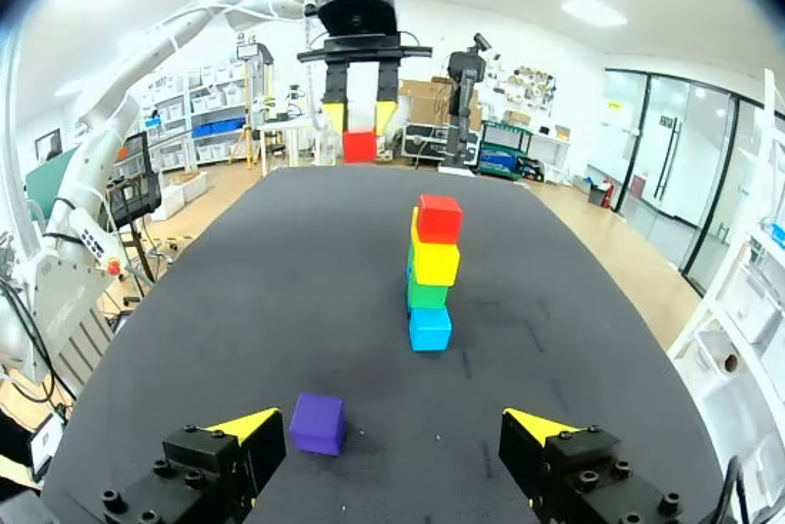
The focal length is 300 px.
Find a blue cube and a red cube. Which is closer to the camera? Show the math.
Blue cube: at (430, 324), depth ≈ 25.2 cm
Red cube: at (440, 219), depth ≈ 22.1 cm
Compare the depths: 22.1 < 25.2
Answer: red cube
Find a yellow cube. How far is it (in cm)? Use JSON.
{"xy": [437, 262], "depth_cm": 23.1}
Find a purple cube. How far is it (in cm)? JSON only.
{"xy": [318, 424], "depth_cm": 17.3}
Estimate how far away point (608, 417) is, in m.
0.22
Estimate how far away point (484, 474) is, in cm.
18.3
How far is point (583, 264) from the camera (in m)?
0.43
